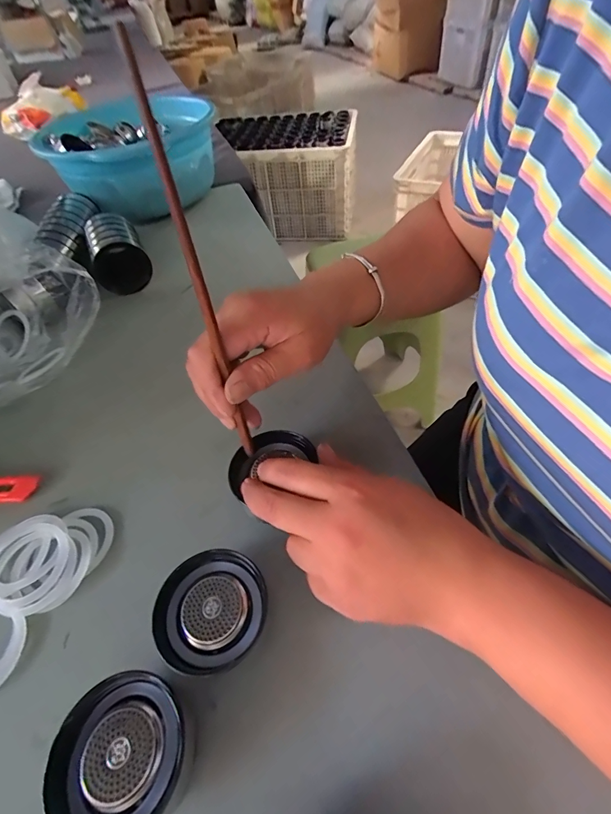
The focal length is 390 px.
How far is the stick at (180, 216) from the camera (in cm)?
22.0
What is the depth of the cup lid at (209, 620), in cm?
24.5
